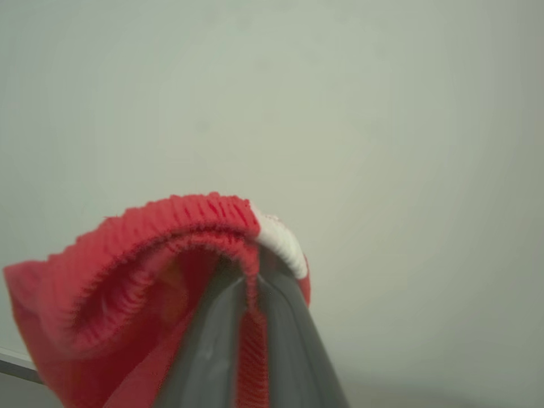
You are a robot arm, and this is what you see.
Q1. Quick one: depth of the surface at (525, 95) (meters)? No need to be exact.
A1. 0.56 m

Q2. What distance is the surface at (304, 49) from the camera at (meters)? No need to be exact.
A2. 0.54 m

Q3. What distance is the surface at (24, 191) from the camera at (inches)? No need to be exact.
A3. 22 in

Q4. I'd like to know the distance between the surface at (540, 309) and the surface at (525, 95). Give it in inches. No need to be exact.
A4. 21 in

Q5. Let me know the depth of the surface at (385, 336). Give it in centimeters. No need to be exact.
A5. 67 cm

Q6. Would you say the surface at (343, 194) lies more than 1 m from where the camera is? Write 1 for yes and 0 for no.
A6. 0

